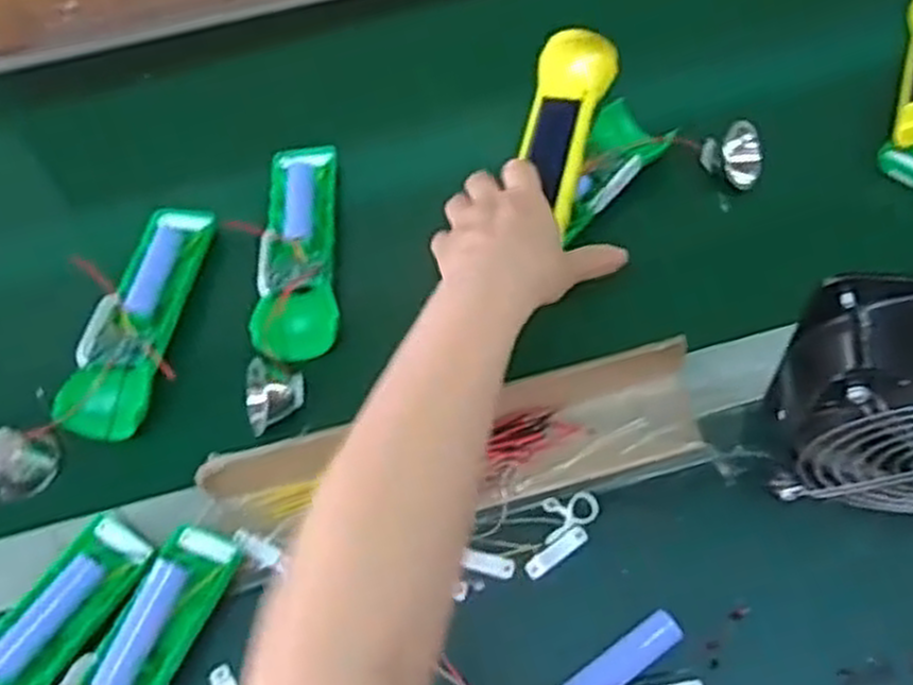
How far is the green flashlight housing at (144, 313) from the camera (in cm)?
54.3
